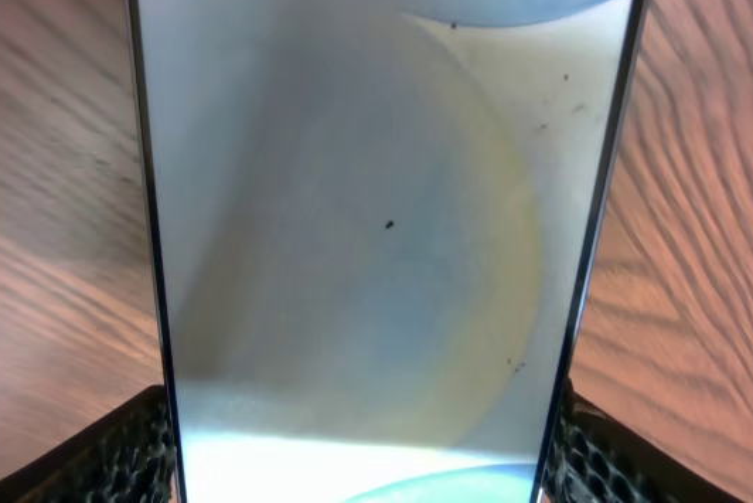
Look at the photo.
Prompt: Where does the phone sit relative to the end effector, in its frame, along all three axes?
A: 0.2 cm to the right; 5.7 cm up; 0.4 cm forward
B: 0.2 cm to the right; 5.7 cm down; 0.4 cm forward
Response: A

